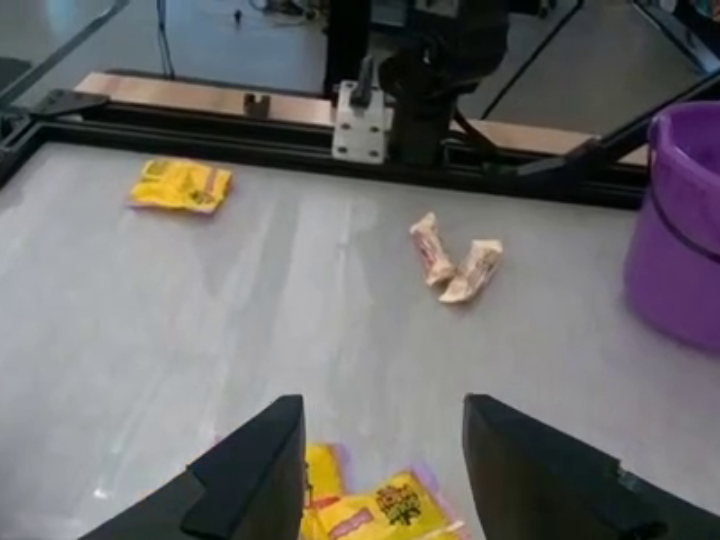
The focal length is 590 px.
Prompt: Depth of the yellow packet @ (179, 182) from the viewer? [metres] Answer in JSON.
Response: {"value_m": 0.510}

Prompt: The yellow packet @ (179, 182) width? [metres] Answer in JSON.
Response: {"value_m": 0.078}

